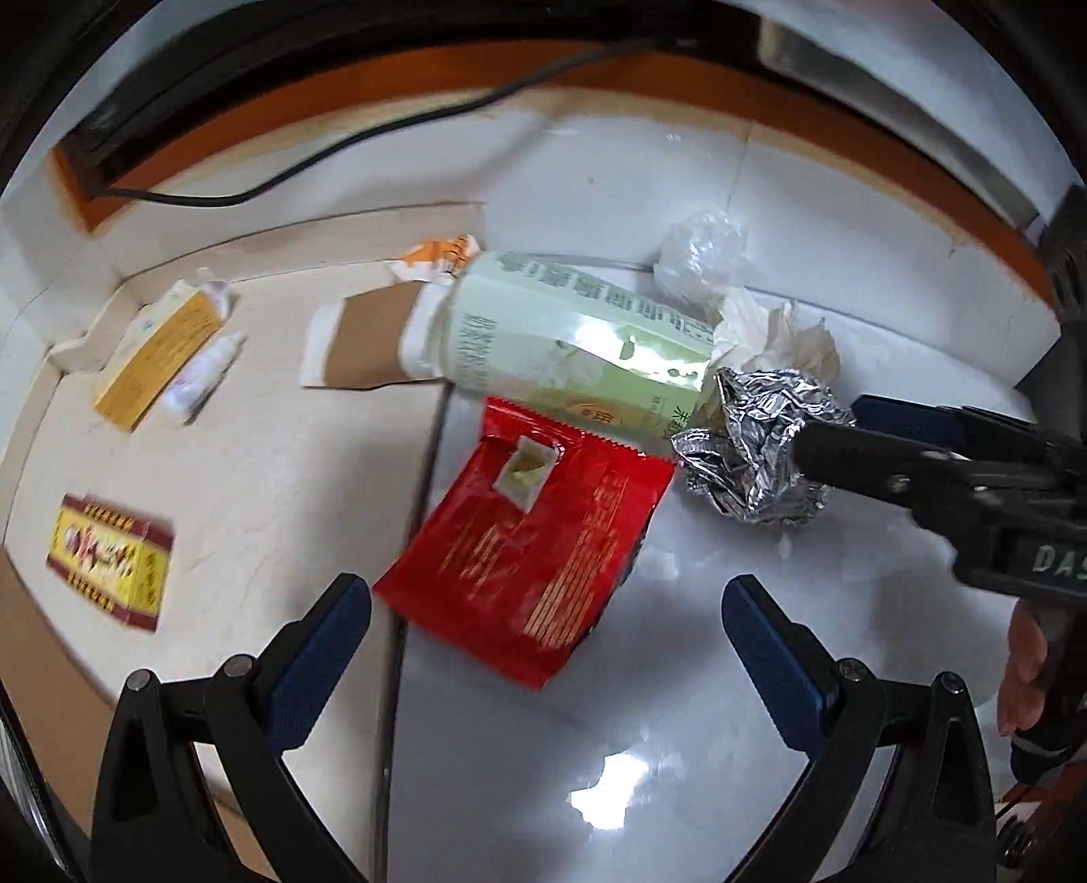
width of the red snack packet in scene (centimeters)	8.0
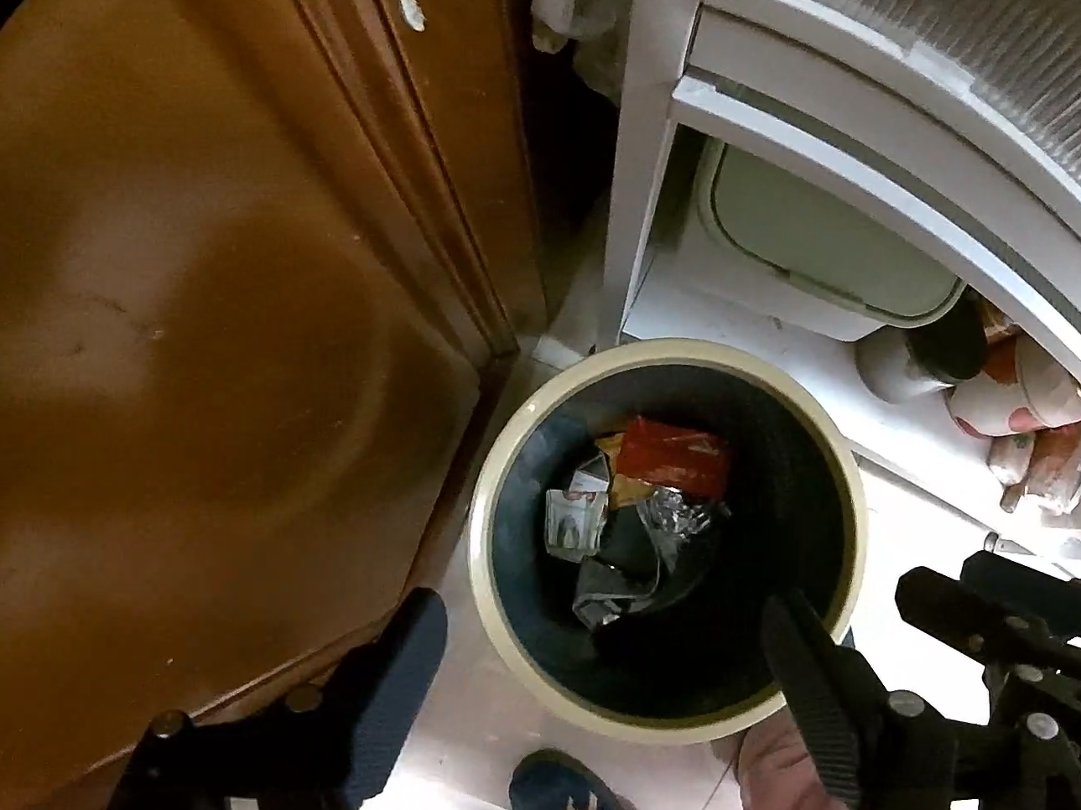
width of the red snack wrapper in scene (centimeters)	4.9
